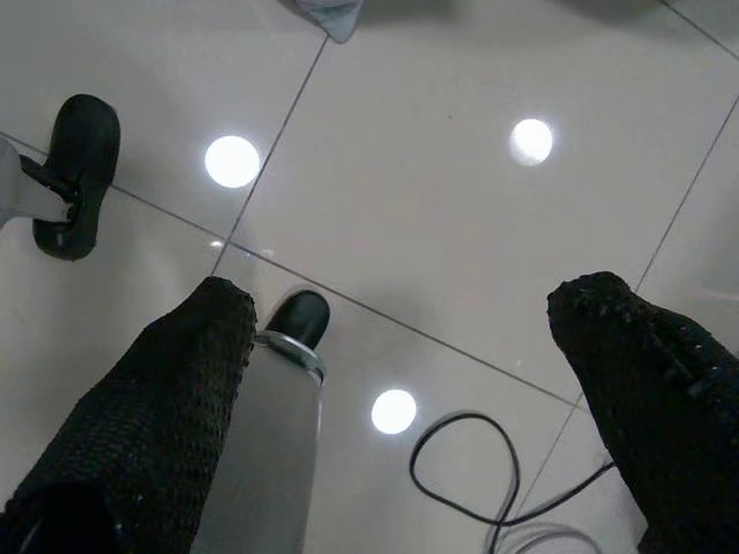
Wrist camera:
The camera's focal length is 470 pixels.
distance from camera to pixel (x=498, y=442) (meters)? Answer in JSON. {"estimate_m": 0.670}
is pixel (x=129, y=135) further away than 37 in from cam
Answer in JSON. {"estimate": false}
